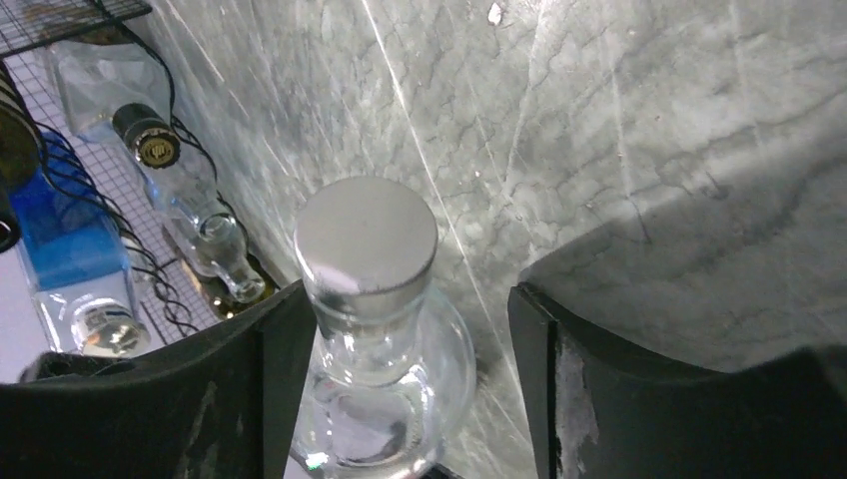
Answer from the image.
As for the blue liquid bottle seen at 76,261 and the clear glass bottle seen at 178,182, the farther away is the clear glass bottle.
